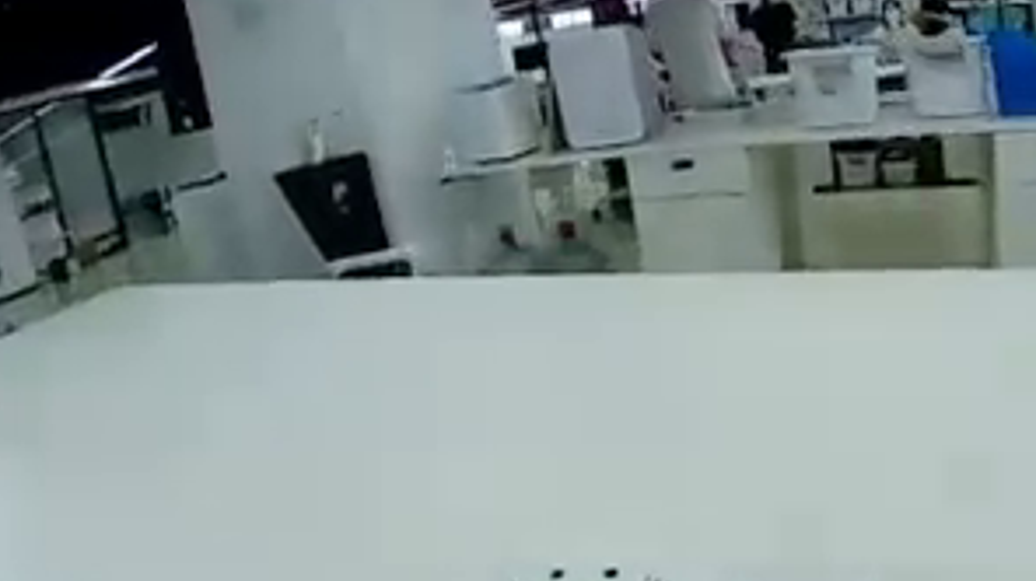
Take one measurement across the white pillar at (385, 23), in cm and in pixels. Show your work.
Real size ≈ 133.3 cm
Edge pixels: (201, 63), (489, 2)
Size in pixels = √((489 − 201)² + (63 − 2)²) = 294 px
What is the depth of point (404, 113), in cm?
285.6
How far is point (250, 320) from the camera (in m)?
1.22
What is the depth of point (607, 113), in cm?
230.3
